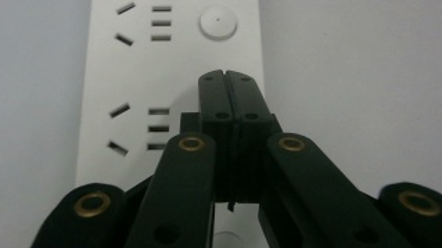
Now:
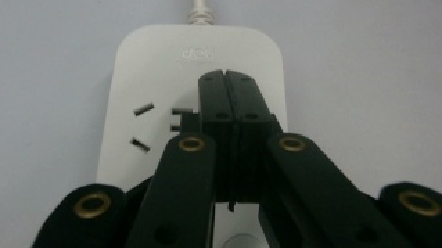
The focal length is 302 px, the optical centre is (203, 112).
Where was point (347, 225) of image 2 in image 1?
on the gripper
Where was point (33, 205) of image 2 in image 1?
[43, 32]
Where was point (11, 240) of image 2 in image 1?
[27, 58]
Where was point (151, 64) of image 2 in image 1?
out of view
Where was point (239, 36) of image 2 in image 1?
out of view
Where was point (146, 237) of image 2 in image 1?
on the gripper
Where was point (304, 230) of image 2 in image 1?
on the gripper
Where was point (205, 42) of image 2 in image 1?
out of view
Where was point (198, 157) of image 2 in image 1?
on the gripper
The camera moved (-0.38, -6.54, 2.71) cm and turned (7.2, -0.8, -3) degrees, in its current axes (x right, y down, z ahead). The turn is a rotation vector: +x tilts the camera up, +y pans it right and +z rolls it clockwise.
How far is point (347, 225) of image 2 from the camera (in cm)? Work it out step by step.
In image 1: it moves with the camera, so can't triangulate
Estimated depth ~ 5.1 cm
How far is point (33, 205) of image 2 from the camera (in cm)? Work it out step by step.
In image 1: (43, 32)
Lens distortion: small
With the camera's turn undone = (43, 32) rotated by (-7.2, 0.8, 3) degrees = (56, 64)
Shift in y = 64 - 205 = -141 px
Pixels from centre = 64 - 112 = -48 px
Depth = (focal length * move down - pixels from centre * move ahead) / shift = (302 * (-6.54) - (-48) * 2.71) / (-141) = (-1975.08 - (-130.08)) / (-141) = -1845 / (-141) = 13.1 cm
